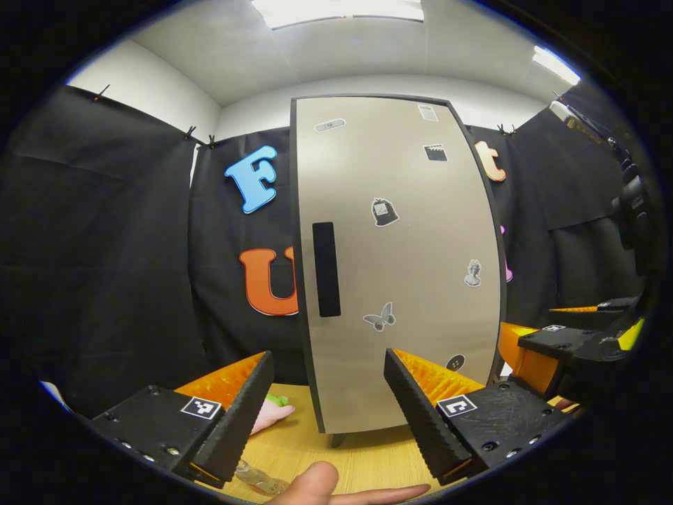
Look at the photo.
Q1. Distance of pixel (411, 371) relative to pixel (356, 411) (meters)? Roughly is fine. Digits only.
A1. 0.32

Q2. Locate the black vertical handle and estimate the distance from the camera (meters).
A2. (326, 268), 0.32 m

Q3. what depth is pixel (249, 264) at
In meters, please. Roughly is fine. Digits only.
A3. 0.78

Q4. Is pixel (202, 340) more in the foreground than the tall beige cabinet at (398, 266)?
A4. Nope

